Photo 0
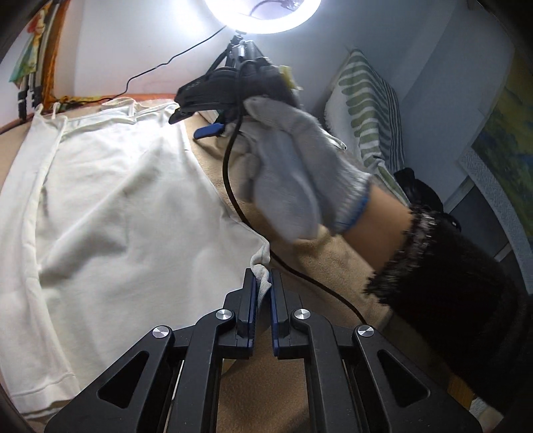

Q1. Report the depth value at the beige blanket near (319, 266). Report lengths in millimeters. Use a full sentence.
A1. Measured from the camera, the beige blanket near (319, 266) is 221 mm away.

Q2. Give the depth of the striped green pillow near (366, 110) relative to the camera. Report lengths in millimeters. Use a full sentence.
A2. The camera sees the striped green pillow near (366, 110) at a depth of 617 mm.

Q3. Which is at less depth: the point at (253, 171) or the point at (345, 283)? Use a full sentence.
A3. In the depth comparison of the point at (253, 171) and the point at (345, 283), the closer one is the point at (253, 171).

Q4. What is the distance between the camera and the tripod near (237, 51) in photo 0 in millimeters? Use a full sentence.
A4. From the lens, the tripod near (237, 51) in photo 0 is about 180 mm away.

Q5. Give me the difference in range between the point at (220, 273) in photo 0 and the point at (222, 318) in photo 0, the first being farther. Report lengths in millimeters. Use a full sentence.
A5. How much farther the point at (220, 273) in photo 0 is than the point at (222, 318) in photo 0 from the camera: 88 mm.

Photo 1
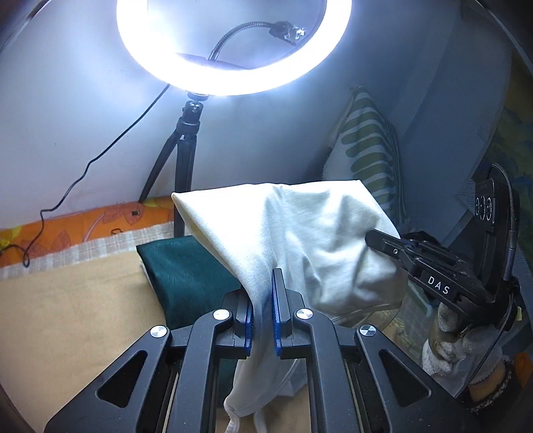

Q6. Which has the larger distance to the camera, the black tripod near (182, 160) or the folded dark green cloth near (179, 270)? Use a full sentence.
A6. Of the pair the black tripod near (182, 160) and the folded dark green cloth near (179, 270), the one farther out is the black tripod.

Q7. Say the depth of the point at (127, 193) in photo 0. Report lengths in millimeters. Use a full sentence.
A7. The z-distance from the camera to the point at (127, 193) in photo 0 is 170 mm.

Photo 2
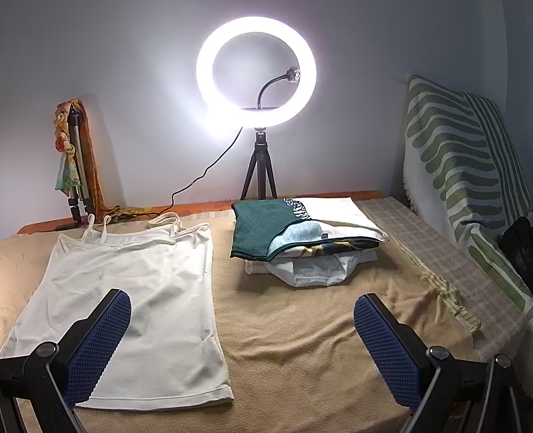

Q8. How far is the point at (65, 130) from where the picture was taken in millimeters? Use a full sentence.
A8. The distance between the lens and the point at (65, 130) is 487 mm.

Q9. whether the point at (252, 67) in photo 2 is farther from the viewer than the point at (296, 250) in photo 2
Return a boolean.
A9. True

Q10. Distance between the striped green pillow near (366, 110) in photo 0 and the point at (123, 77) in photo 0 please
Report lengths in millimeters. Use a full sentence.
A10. The Euclidean distance from the striped green pillow near (366, 110) in photo 0 to the point at (123, 77) in photo 0 measures 794 mm.

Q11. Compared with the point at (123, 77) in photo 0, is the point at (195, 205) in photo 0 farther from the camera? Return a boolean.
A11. False

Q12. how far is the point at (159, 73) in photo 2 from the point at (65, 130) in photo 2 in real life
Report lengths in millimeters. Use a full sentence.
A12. The point at (159, 73) in photo 2 lies at a distance from the point at (65, 130) in photo 2 of about 267 mm.

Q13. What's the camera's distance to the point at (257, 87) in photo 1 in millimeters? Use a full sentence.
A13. The point at (257, 87) in photo 1 has a depth from the camera of 215 mm.

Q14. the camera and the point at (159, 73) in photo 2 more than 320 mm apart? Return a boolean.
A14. True

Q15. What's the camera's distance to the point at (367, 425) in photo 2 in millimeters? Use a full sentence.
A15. From where the picture was taken, the point at (367, 425) in photo 2 is about 223 mm away.

